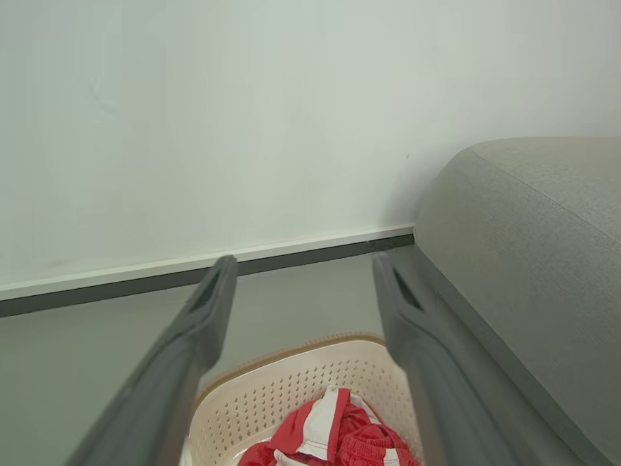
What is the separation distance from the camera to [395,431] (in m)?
0.463

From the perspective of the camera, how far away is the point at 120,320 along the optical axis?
1.918 feet

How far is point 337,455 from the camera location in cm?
41.4

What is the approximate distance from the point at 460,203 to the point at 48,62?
24.74 inches

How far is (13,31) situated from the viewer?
0.382 metres

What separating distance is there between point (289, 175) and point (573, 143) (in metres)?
0.505

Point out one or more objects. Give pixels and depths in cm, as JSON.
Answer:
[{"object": "clothing", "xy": [331, 452], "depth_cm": 40.7}, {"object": "seat", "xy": [591, 269], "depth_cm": 42.8}, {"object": "basket", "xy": [274, 403], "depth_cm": 45.3}]

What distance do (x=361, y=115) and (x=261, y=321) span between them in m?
0.416

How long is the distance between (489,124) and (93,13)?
0.740m

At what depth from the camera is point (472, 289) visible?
58.4cm

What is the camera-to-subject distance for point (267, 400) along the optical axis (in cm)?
44.2

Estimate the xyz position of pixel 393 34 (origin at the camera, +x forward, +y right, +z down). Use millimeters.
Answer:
(572, 133, -318)

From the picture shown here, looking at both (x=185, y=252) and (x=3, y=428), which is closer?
(x=3, y=428)

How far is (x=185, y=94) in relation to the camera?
19.49 inches

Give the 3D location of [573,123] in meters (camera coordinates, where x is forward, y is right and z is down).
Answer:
(0.874, 0.660, -0.275)

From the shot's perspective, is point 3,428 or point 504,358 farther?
point 504,358

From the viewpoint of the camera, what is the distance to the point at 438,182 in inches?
25.76

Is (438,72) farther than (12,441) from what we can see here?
Yes
